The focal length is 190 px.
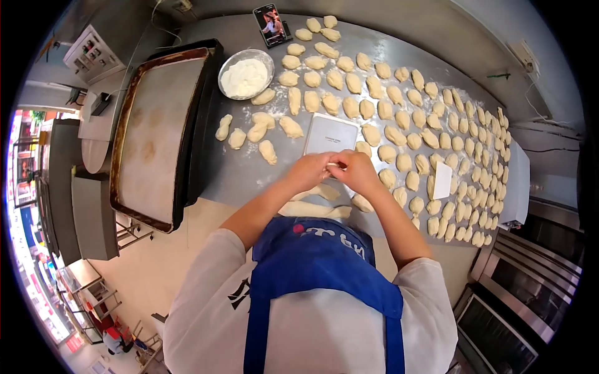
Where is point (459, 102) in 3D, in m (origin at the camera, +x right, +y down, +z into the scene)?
(0.627, -0.325, 0.495)

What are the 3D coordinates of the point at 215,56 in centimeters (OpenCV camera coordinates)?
(-28.4, -43.5, 48.9)

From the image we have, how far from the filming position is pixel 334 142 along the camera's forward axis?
547mm

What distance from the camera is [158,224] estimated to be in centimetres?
48.0

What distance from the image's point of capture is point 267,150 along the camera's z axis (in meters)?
0.569

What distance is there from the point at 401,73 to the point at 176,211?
2.762ft

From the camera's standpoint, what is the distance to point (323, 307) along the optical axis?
193mm

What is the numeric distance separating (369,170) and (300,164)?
0.546 ft

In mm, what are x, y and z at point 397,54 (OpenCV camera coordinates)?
(360, -484, 513)

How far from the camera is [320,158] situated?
44.9 cm

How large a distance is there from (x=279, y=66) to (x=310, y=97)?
17.9 centimetres

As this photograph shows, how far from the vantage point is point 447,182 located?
20.90 inches

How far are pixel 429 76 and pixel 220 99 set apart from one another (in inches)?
30.63

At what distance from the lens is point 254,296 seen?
0.207 metres

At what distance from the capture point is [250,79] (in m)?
0.548

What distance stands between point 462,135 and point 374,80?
1.384 feet

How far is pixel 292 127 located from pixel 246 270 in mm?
424

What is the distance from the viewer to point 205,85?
1.616ft
